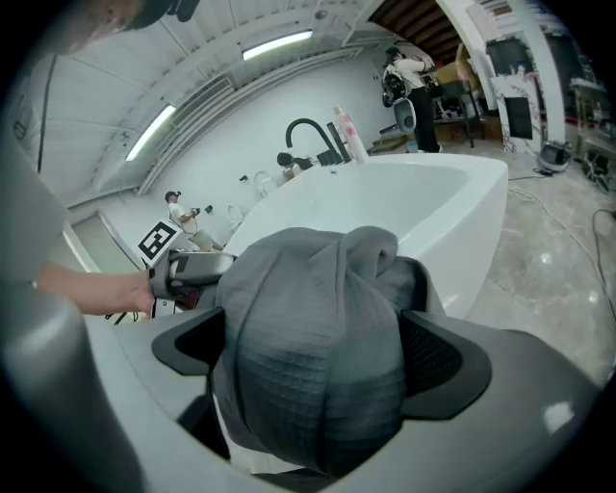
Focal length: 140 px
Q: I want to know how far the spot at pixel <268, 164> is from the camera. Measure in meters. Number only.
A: 2.87
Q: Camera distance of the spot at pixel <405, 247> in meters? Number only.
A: 0.13
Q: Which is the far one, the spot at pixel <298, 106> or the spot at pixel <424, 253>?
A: spot at pixel <298, 106>
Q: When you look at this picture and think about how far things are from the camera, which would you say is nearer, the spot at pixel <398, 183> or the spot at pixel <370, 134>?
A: spot at pixel <398, 183>
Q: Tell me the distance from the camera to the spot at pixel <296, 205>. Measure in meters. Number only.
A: 1.40
